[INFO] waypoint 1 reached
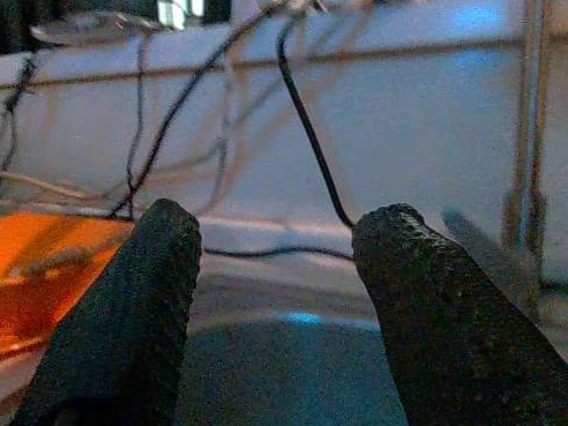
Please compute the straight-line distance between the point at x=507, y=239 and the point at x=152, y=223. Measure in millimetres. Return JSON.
{"answer_mm": 303}
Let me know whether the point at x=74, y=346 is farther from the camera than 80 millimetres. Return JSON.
{"answer": false}
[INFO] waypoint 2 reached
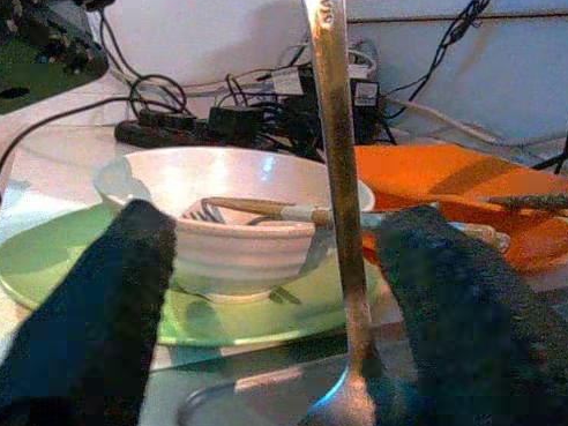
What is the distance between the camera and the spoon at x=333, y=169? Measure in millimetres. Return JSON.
{"answer_mm": 105}
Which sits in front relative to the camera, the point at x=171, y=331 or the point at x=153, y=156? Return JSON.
{"answer": "point at x=171, y=331"}
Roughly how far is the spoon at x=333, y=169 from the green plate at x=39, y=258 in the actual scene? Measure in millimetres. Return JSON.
{"answer_mm": 236}
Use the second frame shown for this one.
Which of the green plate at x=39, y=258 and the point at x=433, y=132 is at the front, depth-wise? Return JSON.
{"answer": "green plate at x=39, y=258"}
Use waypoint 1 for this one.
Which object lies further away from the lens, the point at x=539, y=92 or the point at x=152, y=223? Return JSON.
{"answer": "point at x=539, y=92"}
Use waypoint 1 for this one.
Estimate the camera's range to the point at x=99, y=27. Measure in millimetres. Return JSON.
{"answer_mm": 430}
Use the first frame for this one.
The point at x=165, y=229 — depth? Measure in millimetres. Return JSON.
{"answer_mm": 90}
